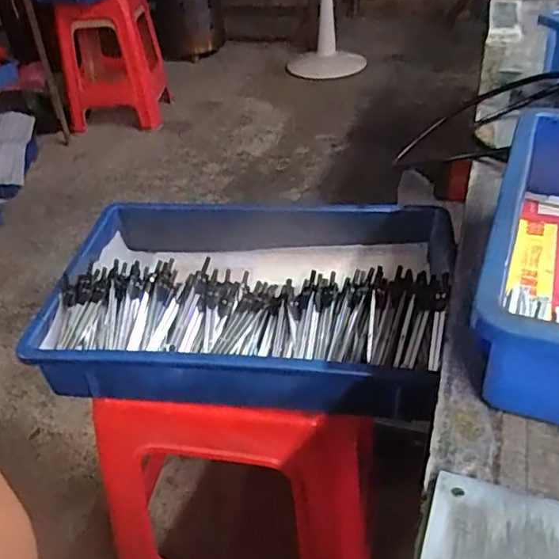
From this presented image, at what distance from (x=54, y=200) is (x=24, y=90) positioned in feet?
1.663

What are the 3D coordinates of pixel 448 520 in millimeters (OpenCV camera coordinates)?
(82, 117, 284)

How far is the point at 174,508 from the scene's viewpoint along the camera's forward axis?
0.959 m

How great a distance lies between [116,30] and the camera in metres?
1.933

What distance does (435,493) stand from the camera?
29.6cm

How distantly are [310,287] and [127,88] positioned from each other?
5.562 ft

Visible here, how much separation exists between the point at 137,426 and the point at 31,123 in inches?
66.99

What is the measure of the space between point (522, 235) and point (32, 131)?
74.15 inches

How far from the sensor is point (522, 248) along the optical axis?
45.4 cm

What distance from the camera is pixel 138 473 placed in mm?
631

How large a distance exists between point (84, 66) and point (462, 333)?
1912 mm

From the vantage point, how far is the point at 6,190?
1.730 m

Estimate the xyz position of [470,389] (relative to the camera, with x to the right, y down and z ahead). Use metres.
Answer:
(0.115, 0.067, 0.357)

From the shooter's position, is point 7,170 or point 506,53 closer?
point 506,53

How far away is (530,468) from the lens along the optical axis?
31.5 centimetres

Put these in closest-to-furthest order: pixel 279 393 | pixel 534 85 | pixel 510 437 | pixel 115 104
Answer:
1. pixel 510 437
2. pixel 279 393
3. pixel 534 85
4. pixel 115 104

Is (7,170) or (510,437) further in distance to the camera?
(7,170)

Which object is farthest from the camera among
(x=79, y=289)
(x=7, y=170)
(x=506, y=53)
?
(x=7, y=170)

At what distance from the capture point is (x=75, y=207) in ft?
5.608

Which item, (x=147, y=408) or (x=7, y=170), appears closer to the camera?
(x=147, y=408)

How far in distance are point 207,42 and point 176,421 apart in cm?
219.4

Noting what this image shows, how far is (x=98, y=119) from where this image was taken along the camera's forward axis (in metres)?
2.026

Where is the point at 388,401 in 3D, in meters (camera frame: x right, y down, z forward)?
(0.097, 0.109, 0.522)
